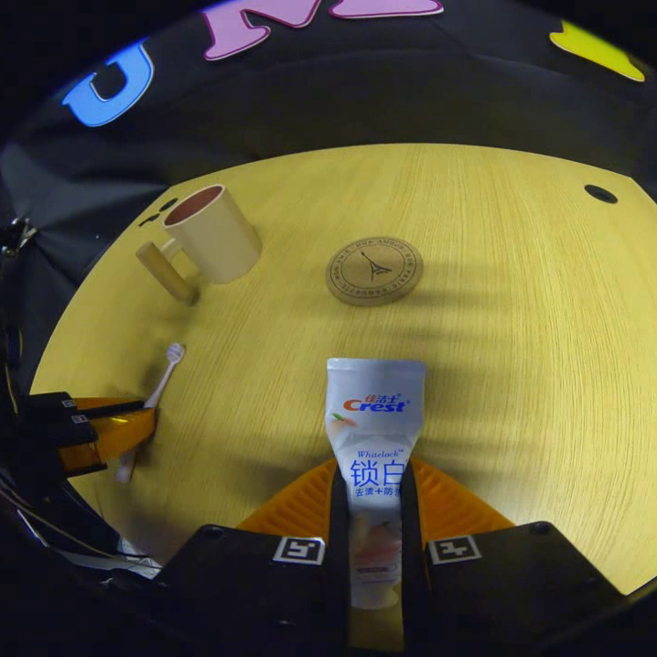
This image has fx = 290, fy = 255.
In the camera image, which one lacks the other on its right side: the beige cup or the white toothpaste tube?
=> The white toothpaste tube
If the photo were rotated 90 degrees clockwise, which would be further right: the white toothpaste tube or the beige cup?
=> The beige cup
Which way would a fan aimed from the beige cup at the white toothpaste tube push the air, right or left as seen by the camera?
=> Right
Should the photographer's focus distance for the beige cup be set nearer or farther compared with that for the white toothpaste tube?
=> Farther
